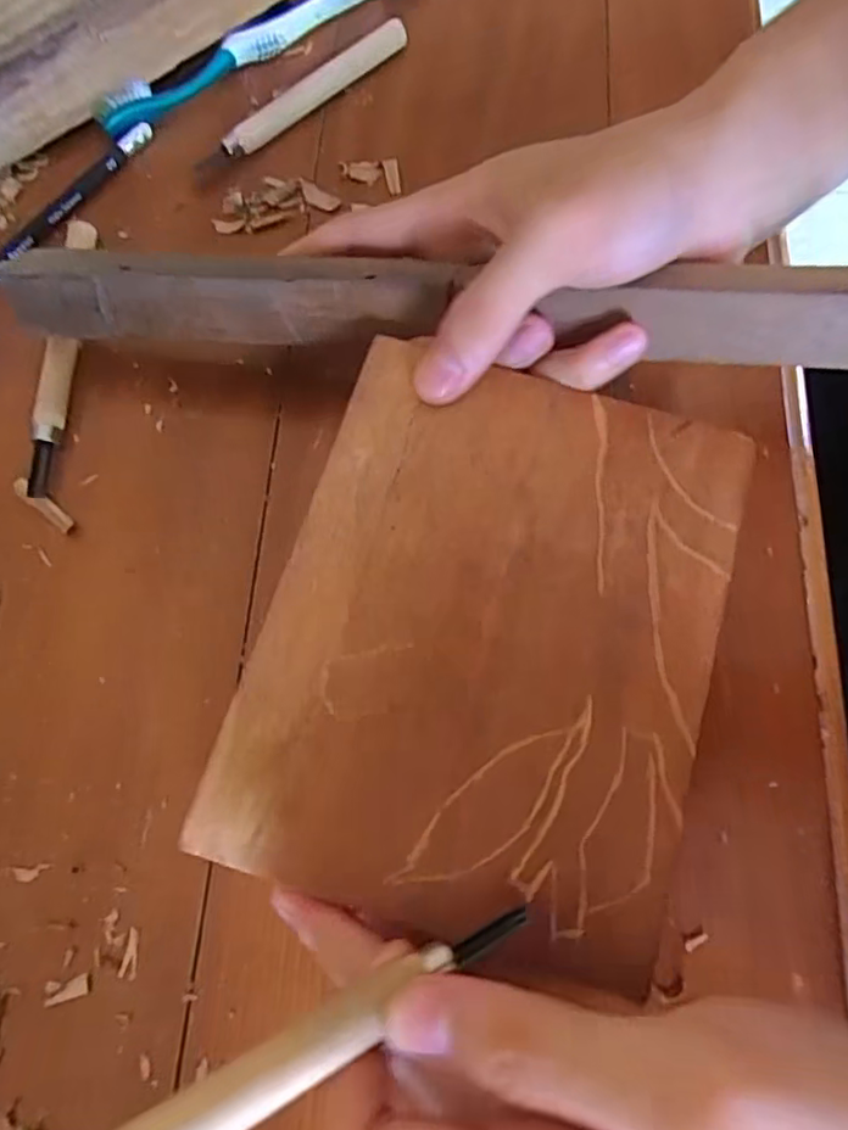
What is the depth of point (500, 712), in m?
0.202
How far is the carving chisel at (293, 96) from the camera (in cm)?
32.4
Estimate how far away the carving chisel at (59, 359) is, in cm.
28.9
